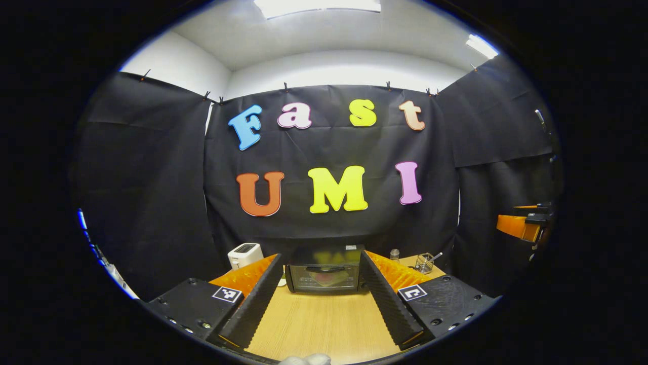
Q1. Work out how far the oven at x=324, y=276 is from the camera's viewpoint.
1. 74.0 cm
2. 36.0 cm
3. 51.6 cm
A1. 3

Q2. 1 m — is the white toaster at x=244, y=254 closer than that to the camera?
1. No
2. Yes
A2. 2

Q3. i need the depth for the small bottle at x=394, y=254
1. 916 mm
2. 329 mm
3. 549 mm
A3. 3

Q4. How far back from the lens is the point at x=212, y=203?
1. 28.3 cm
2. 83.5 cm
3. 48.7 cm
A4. 2

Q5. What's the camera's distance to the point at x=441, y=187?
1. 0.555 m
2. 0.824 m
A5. 2

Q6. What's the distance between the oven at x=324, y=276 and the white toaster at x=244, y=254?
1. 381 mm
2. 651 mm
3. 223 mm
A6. 1

